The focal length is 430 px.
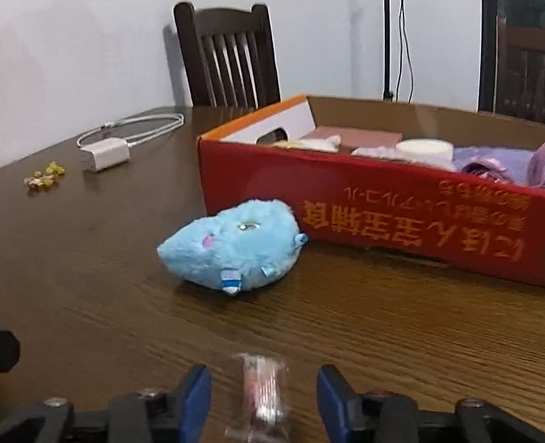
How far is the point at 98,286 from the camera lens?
277 mm

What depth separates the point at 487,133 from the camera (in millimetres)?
424

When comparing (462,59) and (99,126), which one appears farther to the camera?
(462,59)

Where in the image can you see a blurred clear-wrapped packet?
(262,403)

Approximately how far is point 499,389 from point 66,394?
0.216 m

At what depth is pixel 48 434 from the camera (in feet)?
0.225

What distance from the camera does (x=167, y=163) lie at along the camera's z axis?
0.519 m

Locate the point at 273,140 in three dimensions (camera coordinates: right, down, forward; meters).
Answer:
(0.001, -0.080, 0.421)

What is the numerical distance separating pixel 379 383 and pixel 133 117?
2.572ft

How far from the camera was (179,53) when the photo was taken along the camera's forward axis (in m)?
0.951

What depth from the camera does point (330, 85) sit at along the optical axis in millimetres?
1760

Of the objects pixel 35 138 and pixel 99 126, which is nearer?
pixel 35 138

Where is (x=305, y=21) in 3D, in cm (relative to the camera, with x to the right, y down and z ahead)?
(12.4, -74.0, 147.6)

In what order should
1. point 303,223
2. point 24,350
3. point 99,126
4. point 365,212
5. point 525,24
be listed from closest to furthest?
point 24,350 < point 365,212 < point 303,223 < point 99,126 < point 525,24

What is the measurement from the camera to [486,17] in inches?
62.79

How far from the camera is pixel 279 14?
4.301 ft

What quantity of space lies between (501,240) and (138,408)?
23.9 cm

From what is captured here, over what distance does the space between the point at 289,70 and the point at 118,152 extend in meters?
1.037
